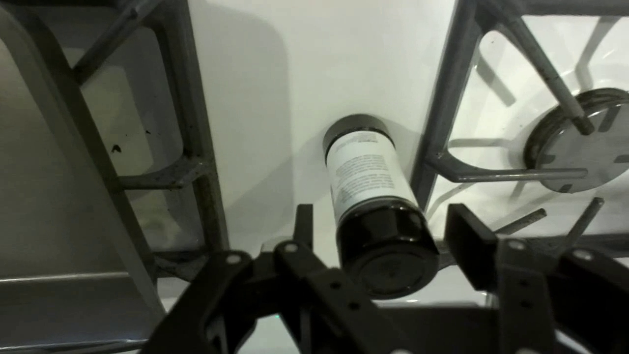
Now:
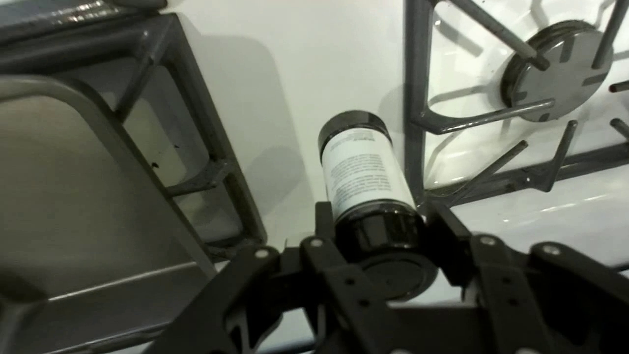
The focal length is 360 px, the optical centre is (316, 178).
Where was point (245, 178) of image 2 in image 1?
[220, 186]
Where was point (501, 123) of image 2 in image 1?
[514, 185]
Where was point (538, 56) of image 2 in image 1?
[585, 117]
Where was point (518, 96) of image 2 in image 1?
[545, 158]
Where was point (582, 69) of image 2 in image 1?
[617, 144]
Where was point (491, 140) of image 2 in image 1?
[499, 201]
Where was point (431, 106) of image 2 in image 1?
[450, 149]
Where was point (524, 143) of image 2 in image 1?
[542, 212]
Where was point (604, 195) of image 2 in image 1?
hidden
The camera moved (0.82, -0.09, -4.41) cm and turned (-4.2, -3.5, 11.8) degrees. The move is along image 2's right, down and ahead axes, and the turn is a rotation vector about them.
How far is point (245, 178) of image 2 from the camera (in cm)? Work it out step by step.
Match in image 1: (220, 186)
Lens distortion: small
Without the rotation = (220, 186) rotated by (4.2, 3.5, -11.8) degrees = (244, 177)
Shift in x = 244 - 245 = -1 px, too small to triangulate
Estimated depth ≈ 30.4 cm
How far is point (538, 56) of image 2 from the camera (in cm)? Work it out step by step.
Match in image 1: (585, 117)
Lens distortion: small
Without the rotation = (585, 117) rotated by (4.2, 3.5, -11.8) degrees = (605, 26)
Shift in x = 605 - 538 = 67 px
Pixels from centre = 605 - 316 = 289 px
Depth = (focal length · move right - pixels from centre · move ahead) / shift = (360 · 0.82 - 289 · (-4.41)) / 67 = (295.2 - (-1274.49)) / 67 = 1569.69 / 67 = 23.4 cm
